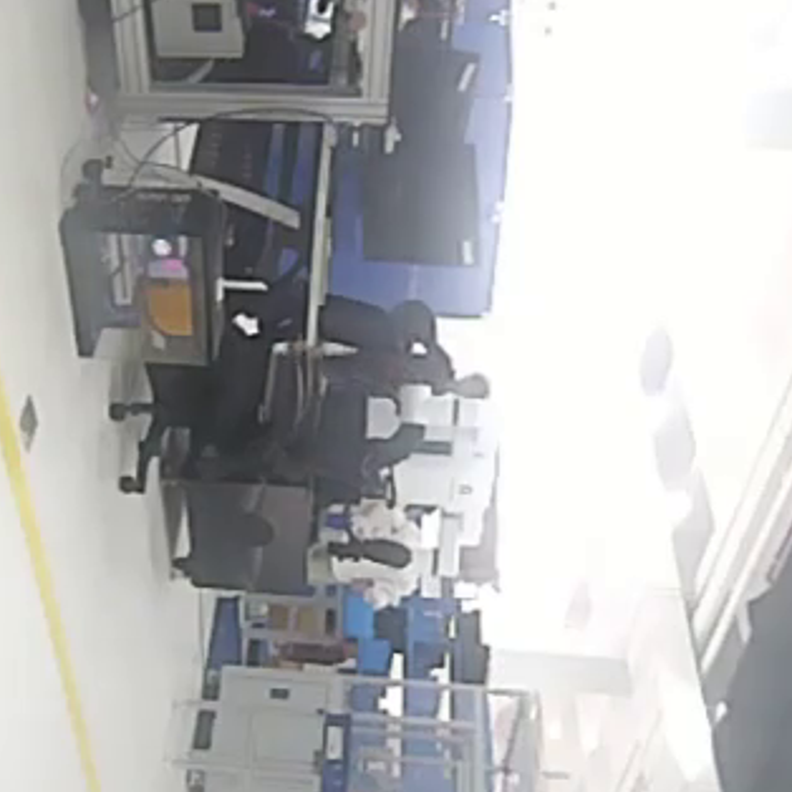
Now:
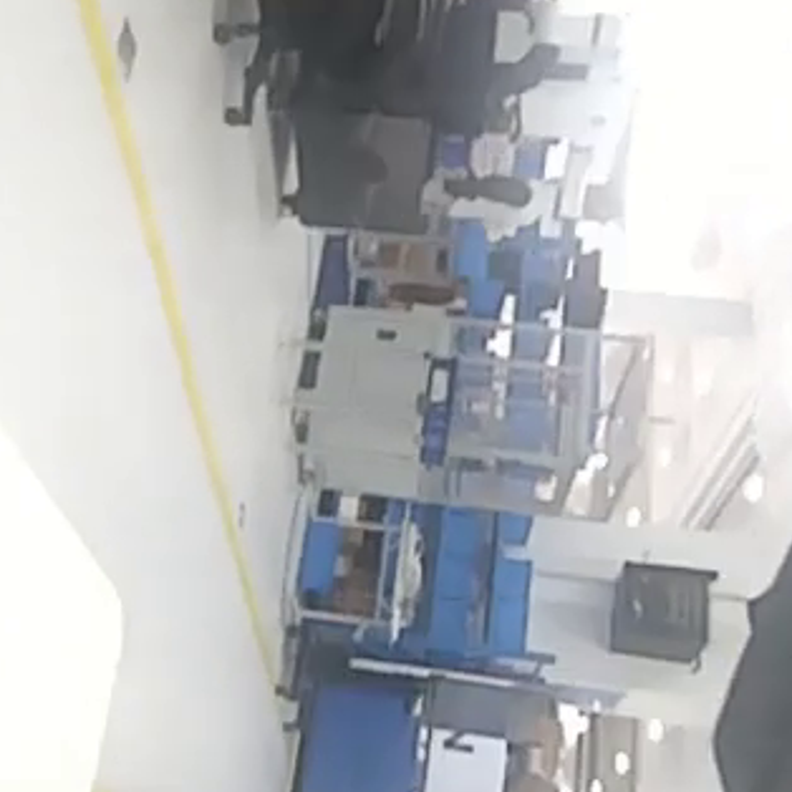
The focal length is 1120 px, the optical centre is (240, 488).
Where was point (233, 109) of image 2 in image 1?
[127, 478]
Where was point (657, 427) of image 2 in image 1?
[552, 784]
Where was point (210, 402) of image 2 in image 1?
[103, 762]
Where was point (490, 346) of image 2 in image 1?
[382, 704]
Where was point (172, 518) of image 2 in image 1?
out of view
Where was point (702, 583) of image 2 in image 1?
out of view
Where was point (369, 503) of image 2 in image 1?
out of view
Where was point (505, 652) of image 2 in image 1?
out of view
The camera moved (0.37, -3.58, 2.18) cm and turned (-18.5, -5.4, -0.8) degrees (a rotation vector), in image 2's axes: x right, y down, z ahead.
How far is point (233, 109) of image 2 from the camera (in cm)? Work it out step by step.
Match in image 1: (127, 478)
Lens distortion: small
Without the rotation = (127, 478) rotated by (18.5, 5.4, 0.8) degrees = (233, 102)
Parallax in y = 102 − 109 = -7 px, too small to triangulate
Depth by eye ≈ 396.5 cm
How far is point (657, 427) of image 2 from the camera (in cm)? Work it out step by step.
Match in image 1: (552, 784)
Lens distortion: small
Without the rotation = (552, 784) rotated by (18.5, 5.4, 0.8) degrees = (656, 424)
Parallax in y = 424 − 427 = -3 px, too small to triangulate
Depth by eye ≈ 648.9 cm
